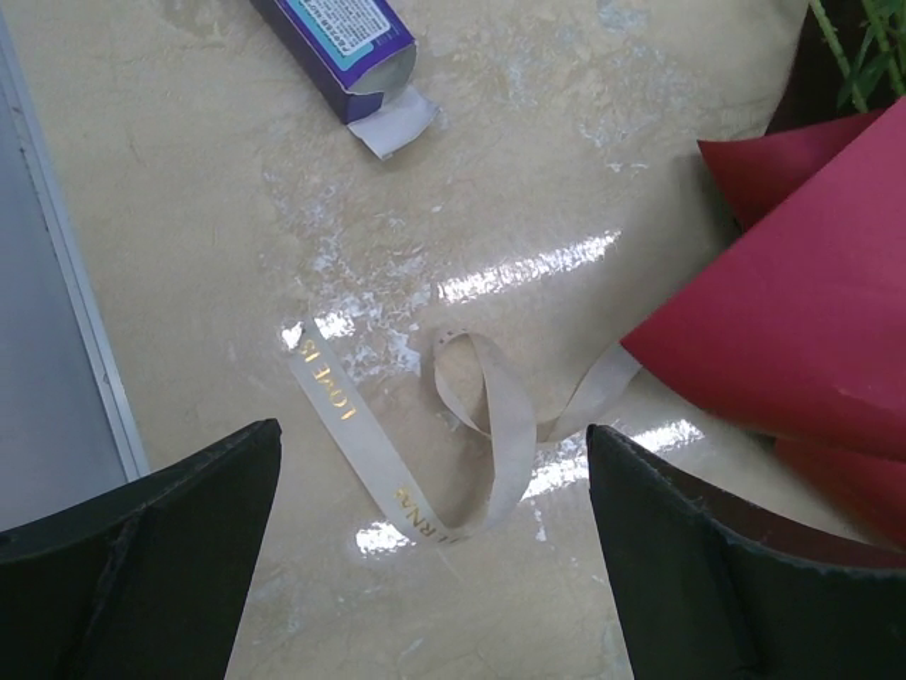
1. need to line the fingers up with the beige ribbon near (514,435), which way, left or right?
Right.
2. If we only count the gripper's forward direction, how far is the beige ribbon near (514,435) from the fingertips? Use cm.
8.2 cm.
